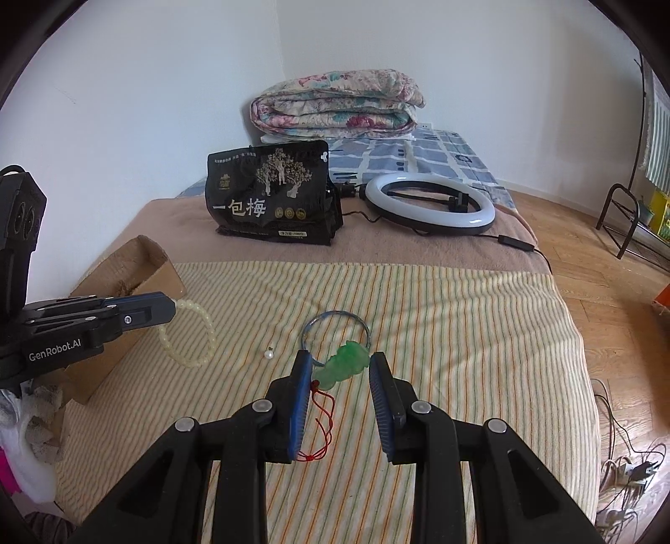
How far is point x=132, y=401 from where the picture was taken?
=> around 21.0 cm
Along the viewing direction, how far away is point x=389, y=437?
=> around 6.8 cm
Point x=418, y=173 is less than 80 cm from camera, true?
=> yep
